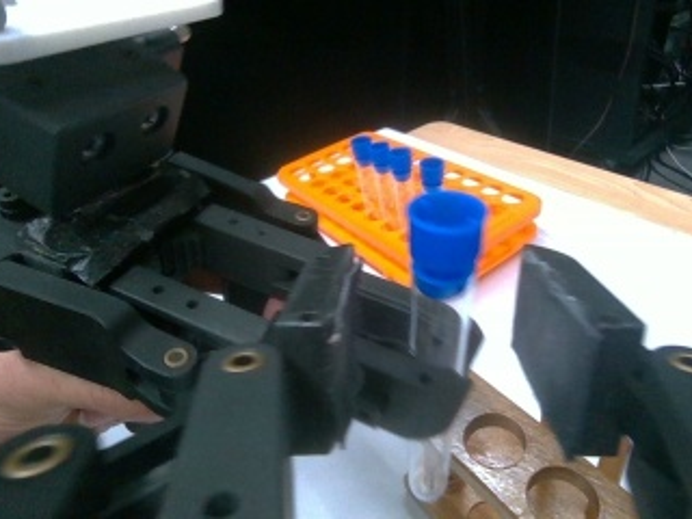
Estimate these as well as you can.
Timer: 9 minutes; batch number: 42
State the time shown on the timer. The timer shows 9 minutes.
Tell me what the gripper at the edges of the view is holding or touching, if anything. Its jaws are open on either side of a blue-capped clear tube, and they don't appear to be gripping it.
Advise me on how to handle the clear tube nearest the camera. Grip it gently and keep it upright, lifting it straight up so it doesn't knock against the rack.
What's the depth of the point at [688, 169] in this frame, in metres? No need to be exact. 1.52 metres
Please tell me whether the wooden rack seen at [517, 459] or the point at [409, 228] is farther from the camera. the wooden rack seen at [517, 459]
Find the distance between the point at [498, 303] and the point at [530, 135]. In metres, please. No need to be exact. 1.42 metres
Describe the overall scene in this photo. Black robotic gripper parts fill the foreground around a clear tube with a blue cap, which stands at a wooden rack with round holes. Behind it, an orange rack holds several more blue-capped tubes on a white surface. Part of a person's hand is visible at the left edge.
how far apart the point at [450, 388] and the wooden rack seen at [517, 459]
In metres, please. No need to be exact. 0.10 metres
